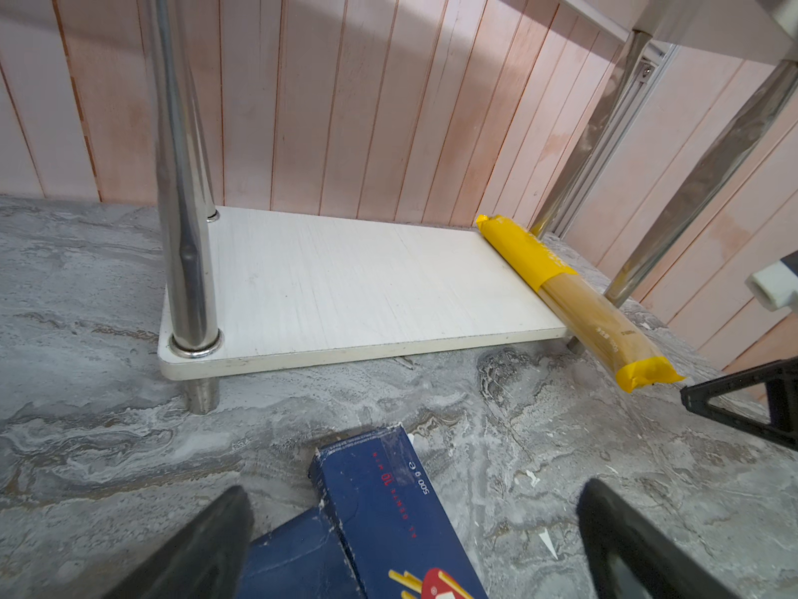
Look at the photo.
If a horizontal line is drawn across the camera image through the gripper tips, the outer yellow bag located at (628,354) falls above it.
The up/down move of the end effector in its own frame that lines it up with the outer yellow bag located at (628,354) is 10.4 centimetres down.
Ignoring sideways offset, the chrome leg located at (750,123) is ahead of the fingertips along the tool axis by 28.4 centimetres.
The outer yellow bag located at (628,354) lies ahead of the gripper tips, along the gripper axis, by 22.3 centimetres.
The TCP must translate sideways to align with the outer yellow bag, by 22.3 centimetres right.
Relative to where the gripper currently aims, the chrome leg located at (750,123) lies 31.7 centimetres right and 9.3 centimetres up.
